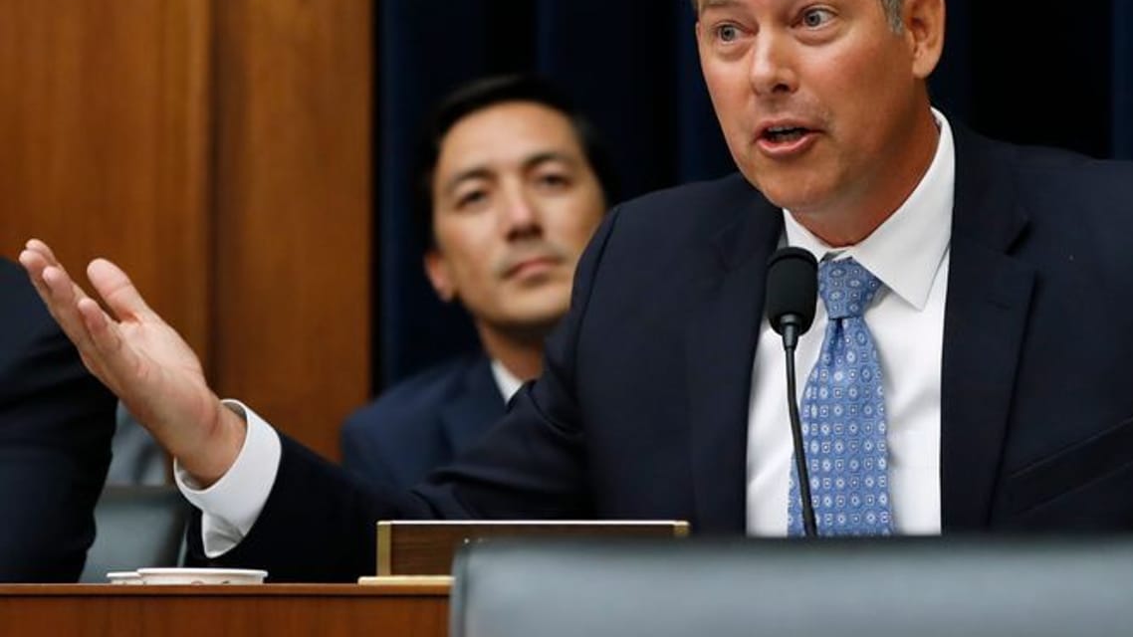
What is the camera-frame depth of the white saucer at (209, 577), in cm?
624.7
